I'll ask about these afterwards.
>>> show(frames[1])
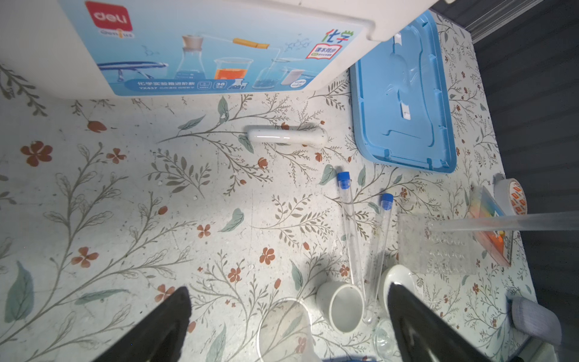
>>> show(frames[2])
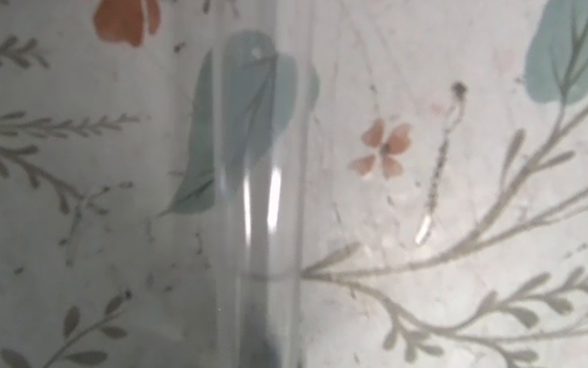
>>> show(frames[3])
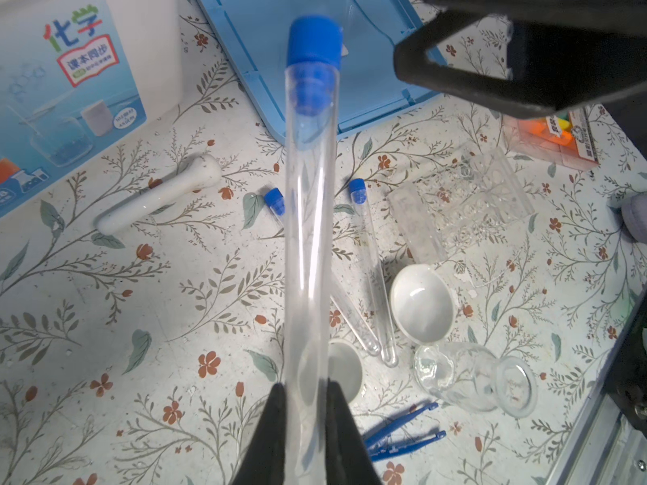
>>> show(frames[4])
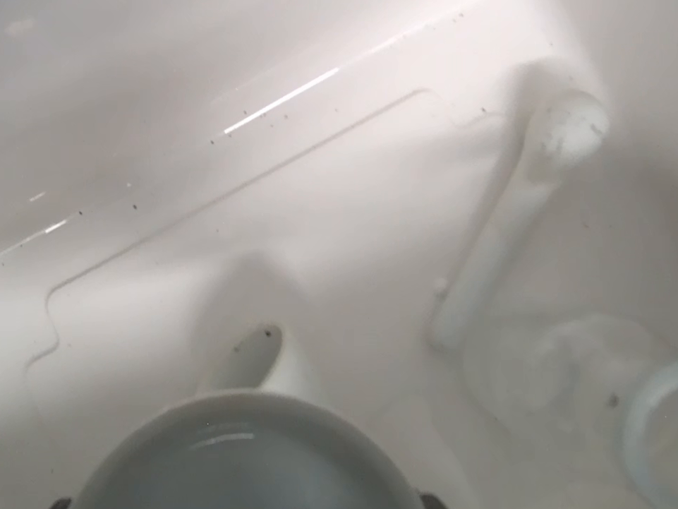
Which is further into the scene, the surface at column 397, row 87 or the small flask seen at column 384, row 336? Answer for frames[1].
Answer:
the surface at column 397, row 87
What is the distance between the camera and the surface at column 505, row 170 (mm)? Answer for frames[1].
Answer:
563 millimeters
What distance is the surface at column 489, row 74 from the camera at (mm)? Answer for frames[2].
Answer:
87 millimeters
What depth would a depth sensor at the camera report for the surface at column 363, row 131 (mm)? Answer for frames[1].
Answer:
305 millimeters
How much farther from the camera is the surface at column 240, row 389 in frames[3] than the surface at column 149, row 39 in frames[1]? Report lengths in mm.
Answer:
83 millimeters
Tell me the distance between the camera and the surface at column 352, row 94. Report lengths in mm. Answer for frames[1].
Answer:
301 millimeters
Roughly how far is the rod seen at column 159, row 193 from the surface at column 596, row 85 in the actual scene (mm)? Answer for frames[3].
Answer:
250 millimeters
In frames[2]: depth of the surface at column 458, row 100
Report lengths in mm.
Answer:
88 millimeters
